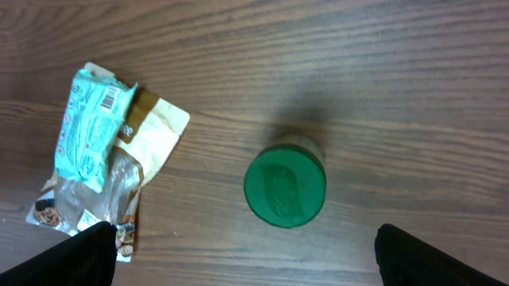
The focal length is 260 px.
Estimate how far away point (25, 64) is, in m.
0.35
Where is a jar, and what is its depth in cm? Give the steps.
Location: (284, 187)
Opposite edges: (284, 144), (284, 228)
Size in the image = 228 − 144 = 84 px
Physical size ≈ 6.8 cm
Depth = focal length × physical size / size in the image = 260 × 6.8 / 84 = 21.0 cm
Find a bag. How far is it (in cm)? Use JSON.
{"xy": [100, 166], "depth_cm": 28.3}
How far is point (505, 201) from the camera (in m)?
0.24
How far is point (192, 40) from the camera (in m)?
0.29
